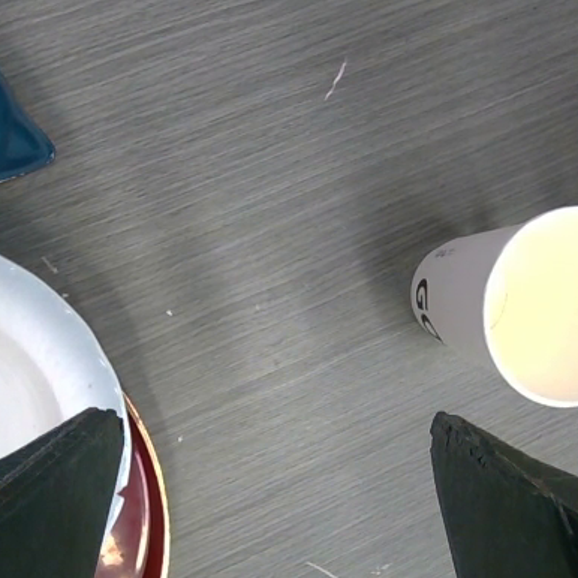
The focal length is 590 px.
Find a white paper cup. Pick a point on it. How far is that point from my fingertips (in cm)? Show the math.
Where the fingertips would meet: pixel (274, 419), depth ≈ 14.9 cm
White paper cup: pixel (550, 300), depth ≈ 31.7 cm
Ahead = object depth - fingertip depth = 31.7 - 14.9 = 16.8 cm
Right of the fingertips ≈ 14.6 cm
Down from the fingertips ≈ -4.4 cm
Straight-line distance = √(ahead² + right² + down²) = √(16.8² + 14.6² + (-4.4)²) = 22.7 cm
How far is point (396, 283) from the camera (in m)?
0.350
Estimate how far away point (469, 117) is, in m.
0.344
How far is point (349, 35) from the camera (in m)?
0.323
